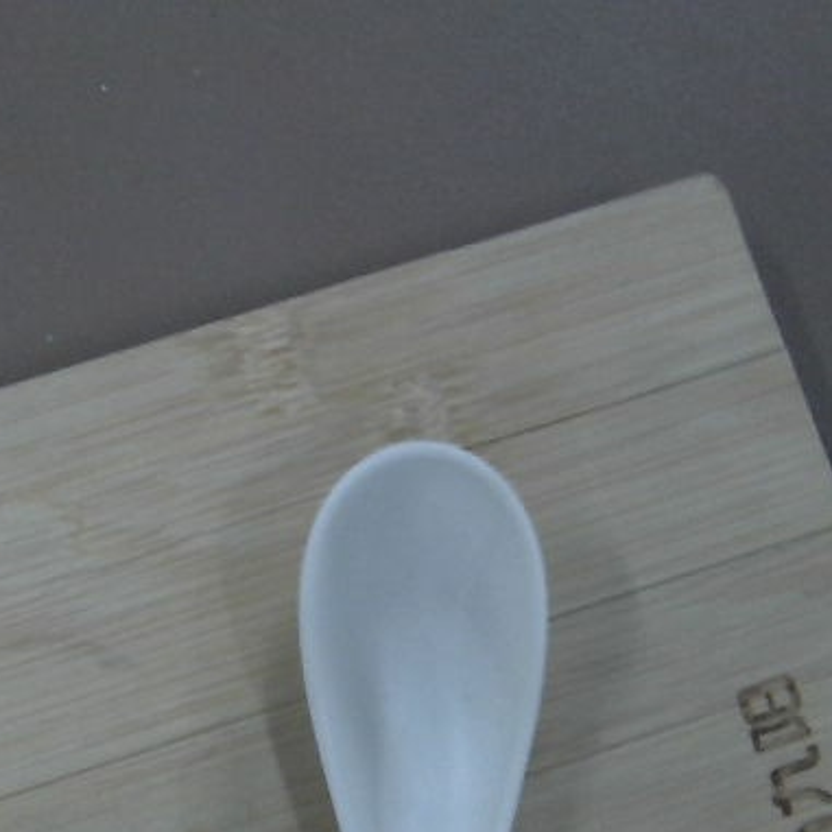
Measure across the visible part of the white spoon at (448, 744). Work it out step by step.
Real size ≈ 3.2 cm
Edge pixels: (319, 744), (529, 744)
Size in pixels = 529 − 319 = 210 px
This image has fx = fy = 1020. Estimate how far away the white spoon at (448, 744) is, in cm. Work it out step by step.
Distance = focal length × real size ÷ size in pixels = 1020 × 3.2 ÷ 210 = 15.5 cm
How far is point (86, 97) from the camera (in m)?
0.19
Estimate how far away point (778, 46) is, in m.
0.19
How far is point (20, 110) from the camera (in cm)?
18.8
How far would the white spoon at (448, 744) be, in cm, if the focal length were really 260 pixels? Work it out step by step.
Distance = focal length × real size ÷ size in pixels = 260 × 3.2 ÷ 210 = 4.0 cm
